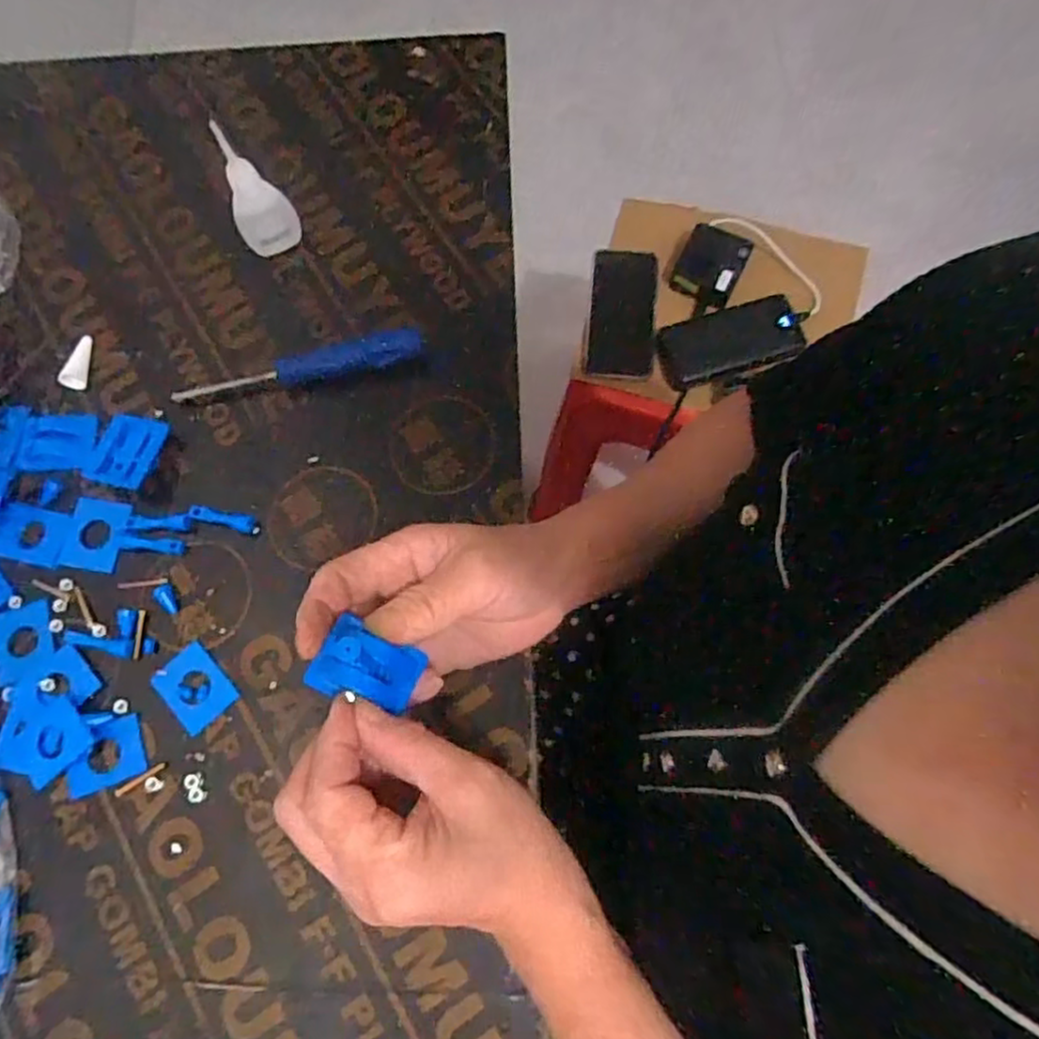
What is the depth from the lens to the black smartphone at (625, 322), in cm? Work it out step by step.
Edge pixels: (629, 251), (616, 378)
Real size across the line of sight ~ 14.9 cm
Size in the image = sqrt((629 - 616)**2 + (378 - 251)**2) = 128 px
Focal length ~ 700 px
Depth = focal length * real size / size in the image = 700 * 14.9 / 128 = 81.5 cm
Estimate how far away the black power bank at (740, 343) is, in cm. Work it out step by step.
Edge pixels: (659, 363), (801, 320)
Real size across the line of sight ~ 16.8 cm
Size in the image = sqrt((801 - 659)**2 + (363 - 320)**2) = 148 px
Depth = focal length * real size / size in the image = 700 * 16.8 / 148 = 79.5 cm
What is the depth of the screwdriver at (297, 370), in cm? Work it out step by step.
Edge pixels: (177, 403), (424, 340)
Real size across the line of sight ~ 15.5 cm
Size in the image = sqrt((424 - 177)**2 + (403 - 340)**2) = 255 px
Depth = focal length * real size / size in the image = 700 * 15.5 / 255 = 42.5 cm
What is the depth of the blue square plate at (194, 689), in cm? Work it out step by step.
Edge pixels: (171, 658), (219, 717)
Real size across the line of sight ~ 4.1 cm
Size in the image = sqrt((219 - 171)**2 + (717 - 658)**2) = 76 px
Depth = focal length * real size / size in the image = 700 * 4.1 / 76 = 37.8 cm
